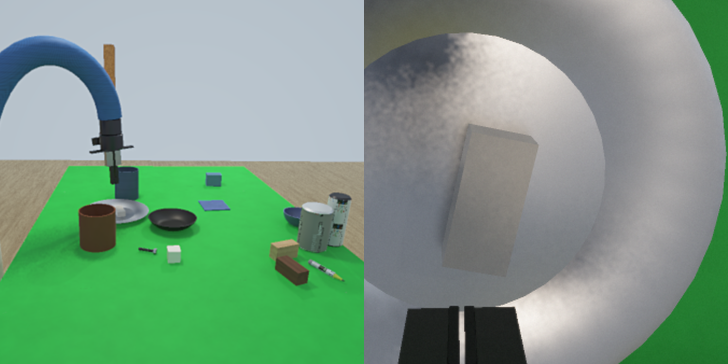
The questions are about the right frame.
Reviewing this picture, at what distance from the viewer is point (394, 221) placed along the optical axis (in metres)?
0.20

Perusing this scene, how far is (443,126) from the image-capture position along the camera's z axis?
0.20 metres

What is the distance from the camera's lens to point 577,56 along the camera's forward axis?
0.20m

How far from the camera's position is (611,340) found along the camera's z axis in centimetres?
22.5

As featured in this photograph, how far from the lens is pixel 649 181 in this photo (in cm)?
21.2

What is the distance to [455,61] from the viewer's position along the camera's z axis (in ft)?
0.62

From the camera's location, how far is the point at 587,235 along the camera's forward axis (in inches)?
8.66

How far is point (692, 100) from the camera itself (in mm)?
202
